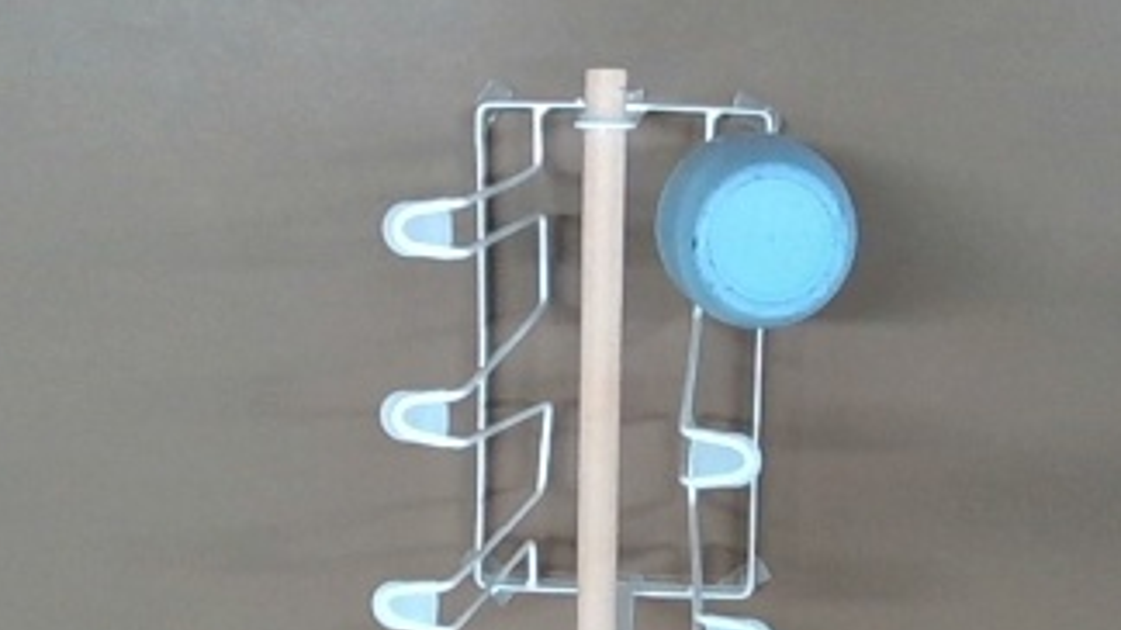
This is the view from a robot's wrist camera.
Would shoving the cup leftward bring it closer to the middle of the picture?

yes

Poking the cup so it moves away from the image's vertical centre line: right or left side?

left

